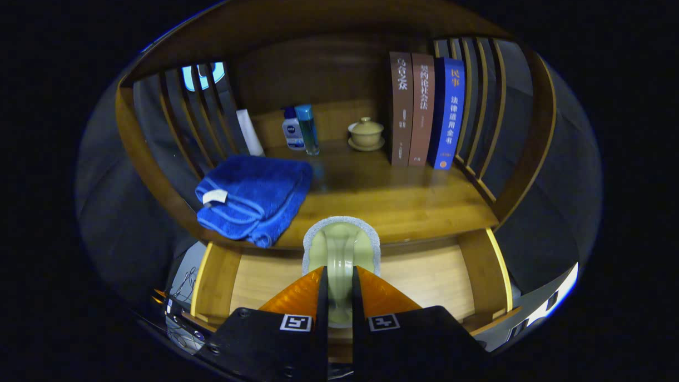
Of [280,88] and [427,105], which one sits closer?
[427,105]

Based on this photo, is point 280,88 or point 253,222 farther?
point 280,88

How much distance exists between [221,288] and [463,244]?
0.501m

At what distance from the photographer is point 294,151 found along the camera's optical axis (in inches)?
18.00

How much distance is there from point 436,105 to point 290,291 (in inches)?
14.15

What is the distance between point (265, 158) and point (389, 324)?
13.43 inches

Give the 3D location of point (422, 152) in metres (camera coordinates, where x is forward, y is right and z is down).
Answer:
(0.331, 0.165, -0.090)

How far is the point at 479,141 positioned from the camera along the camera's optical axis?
25.3cm

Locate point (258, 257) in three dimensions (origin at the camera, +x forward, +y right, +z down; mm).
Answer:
(349, -179, 168)

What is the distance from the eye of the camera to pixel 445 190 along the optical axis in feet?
0.954

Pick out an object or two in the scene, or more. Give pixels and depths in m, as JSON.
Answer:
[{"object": "lidded cup", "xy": [366, 133], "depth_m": 0.371}, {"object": "open wooden drawer", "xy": [426, 277], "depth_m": 0.279}, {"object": "wooden bench", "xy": [393, 198], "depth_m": 0.292}, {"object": "folded blue towel", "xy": [253, 196], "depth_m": 0.250}]

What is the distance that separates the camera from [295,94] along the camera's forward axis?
0.388 m

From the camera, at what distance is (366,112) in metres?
0.424

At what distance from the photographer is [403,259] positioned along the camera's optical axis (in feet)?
1.040

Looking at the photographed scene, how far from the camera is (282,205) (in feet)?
0.902

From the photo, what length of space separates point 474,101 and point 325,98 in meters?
0.342

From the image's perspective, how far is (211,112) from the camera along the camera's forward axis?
285 millimetres

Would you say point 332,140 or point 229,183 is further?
point 332,140
